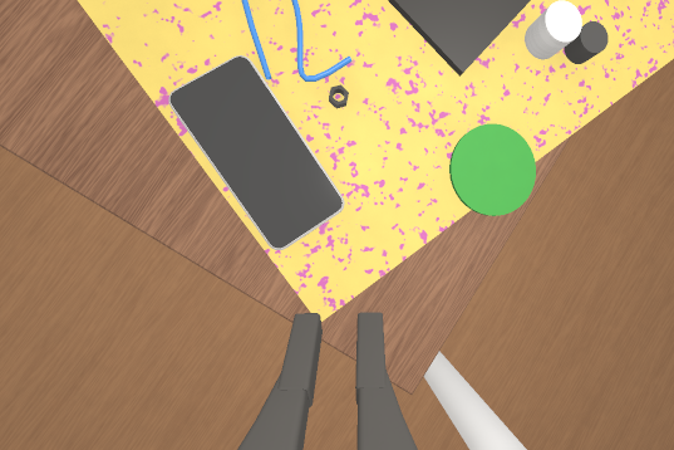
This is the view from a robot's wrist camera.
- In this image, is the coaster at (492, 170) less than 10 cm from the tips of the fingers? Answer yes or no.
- no
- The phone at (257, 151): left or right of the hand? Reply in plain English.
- Left, no doubt.
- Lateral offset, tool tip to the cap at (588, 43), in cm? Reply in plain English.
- Just about 22.6 cm to the right.
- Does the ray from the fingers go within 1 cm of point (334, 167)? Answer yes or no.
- no
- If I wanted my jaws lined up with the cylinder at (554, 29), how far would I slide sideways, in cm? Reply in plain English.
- Approximately 18.3 cm to the right.
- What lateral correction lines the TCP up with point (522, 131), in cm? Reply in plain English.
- 16.7 cm to the right, roughly.
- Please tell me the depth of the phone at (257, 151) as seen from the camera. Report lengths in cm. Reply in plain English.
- Depth: 25.4 cm.
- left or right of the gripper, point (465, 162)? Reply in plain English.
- From what I can see, right.
